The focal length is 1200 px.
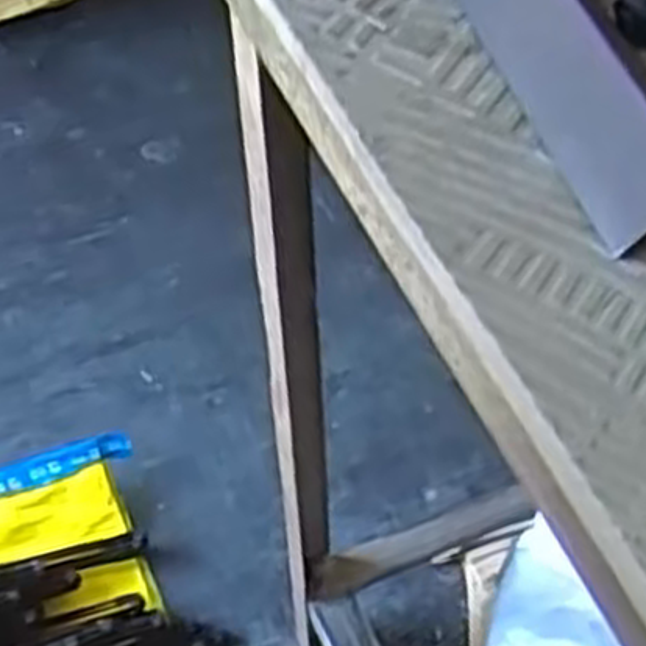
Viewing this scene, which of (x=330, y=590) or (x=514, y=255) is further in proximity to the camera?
(x=330, y=590)

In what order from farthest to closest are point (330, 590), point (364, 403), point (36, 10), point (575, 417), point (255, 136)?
1. point (36, 10)
2. point (364, 403)
3. point (330, 590)
4. point (255, 136)
5. point (575, 417)

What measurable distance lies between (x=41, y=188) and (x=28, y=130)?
92 mm

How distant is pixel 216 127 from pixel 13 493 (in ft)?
2.014

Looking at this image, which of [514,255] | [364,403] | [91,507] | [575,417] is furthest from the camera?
[364,403]

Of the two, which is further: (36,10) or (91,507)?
(36,10)

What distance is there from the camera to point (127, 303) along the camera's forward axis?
1410mm

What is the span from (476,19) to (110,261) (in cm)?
105.8

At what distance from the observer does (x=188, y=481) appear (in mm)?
1263

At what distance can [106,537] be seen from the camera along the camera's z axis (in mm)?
1180

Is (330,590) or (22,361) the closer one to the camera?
(330,590)

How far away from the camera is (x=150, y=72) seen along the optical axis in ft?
5.440

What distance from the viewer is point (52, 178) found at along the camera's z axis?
1.545m

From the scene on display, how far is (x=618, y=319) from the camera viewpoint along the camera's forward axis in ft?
1.131

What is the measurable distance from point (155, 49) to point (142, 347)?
1.667ft

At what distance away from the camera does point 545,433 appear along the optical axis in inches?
12.70

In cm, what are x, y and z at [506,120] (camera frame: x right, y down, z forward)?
(6.1, -6.7, 39.6)

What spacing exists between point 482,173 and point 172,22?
1390mm

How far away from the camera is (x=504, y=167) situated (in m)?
0.383

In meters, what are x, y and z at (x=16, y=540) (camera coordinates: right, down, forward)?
(-0.291, 0.208, 1.177)

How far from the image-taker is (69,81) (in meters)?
1.643

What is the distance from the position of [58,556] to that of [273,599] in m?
0.208

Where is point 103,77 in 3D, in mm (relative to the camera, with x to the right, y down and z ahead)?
(-294, -332, 1646)
